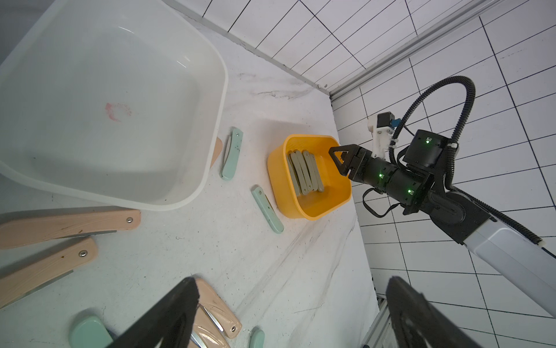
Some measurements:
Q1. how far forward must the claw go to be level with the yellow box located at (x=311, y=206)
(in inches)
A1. 12.8 in

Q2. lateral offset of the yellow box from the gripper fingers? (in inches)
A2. right by 2.3 in

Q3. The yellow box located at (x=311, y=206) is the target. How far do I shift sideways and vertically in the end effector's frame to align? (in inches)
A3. right by 2.3 in, down by 7.3 in

